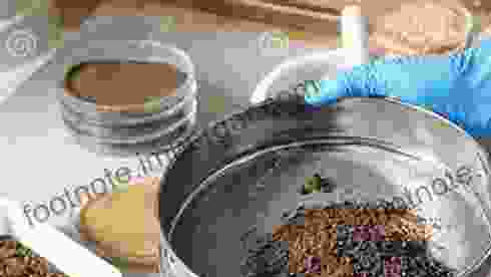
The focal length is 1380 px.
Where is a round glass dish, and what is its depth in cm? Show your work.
Position in the image: (130, 116)
Edge pixels: (61, 111), (196, 92)
Span in the image = √((196 − 61)² + (111 − 92)²) = 136 px
True span ≈ 9.2 cm
Distance from the camera = focal length × true span / span in the image = 1380 × 9.2 / 136 = 93.4 cm
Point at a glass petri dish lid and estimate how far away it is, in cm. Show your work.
Position in the image: (122, 56)
Edge pixels: (60, 84), (194, 69)
Span in the image = √((194 − 60)² + (84 − 69)²) = 135 px
True span ≈ 9.3 cm
Distance from the camera = focal length × true span / span in the image = 1380 × 9.3 / 135 = 95.1 cm
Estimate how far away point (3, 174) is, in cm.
91.4
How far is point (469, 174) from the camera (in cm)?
84.6
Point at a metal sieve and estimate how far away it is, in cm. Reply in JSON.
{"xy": [264, 198], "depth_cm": 85.2}
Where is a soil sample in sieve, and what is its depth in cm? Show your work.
Position in the image: (346, 261)
Edge pixels: (243, 267), (452, 269)
Span in the image = √((452 − 243)² + (269 − 267)²) = 209 px
True span ≈ 12.0 cm
Distance from the camera = focal length × true span / span in the image = 1380 × 12.0 / 209 = 79.2 cm
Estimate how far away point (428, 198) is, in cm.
85.4
